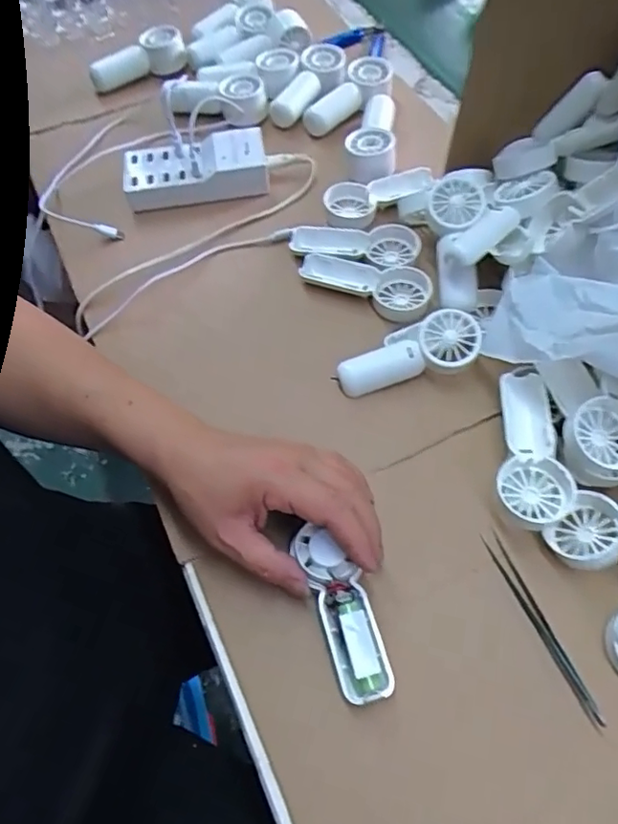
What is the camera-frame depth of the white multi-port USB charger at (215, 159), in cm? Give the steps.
Edges: (122, 181), (266, 160)
Real size across the line of sight ≈ 14.0 cm
Size in the image = sqrt((266 - 122)^2 + (181 - 160)^2) = 146 px
Focal length ≈ 590 px
Depth = focal length * real size / size in the image = 590 * 14.0 / 146 = 56.6 cm
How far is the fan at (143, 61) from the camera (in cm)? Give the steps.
Edges: (89, 72), (186, 46)
Real size across the line of sight ≈ 11.4 cm
Size in the image = sqrt((186 - 89)^2 + (72 - 46)^2) = 100 px
Depth = focal length * real size / size in the image = 590 * 11.4 / 100 = 67.3 cm
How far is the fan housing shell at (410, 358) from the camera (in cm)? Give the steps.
Edges: (343, 394), (477, 321)
Real size across the line of sight ≈ 11.8 cm
Size in the image = sqrt((477 - 343)^2 + (394 - 321)^2) = 153 px
Depth = focal length * real size / size in the image = 590 * 11.8 / 153 = 45.5 cm
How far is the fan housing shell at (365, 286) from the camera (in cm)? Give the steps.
Edges: (298, 273), (431, 293)
Real size across the line of sight ≈ 11.4 cm
Size in the image = sqrt((431 - 298)^2 + (293 - 273)^2) = 134 px
Depth = focal length * real size / size in the image = 590 * 11.4 / 134 = 50.2 cm
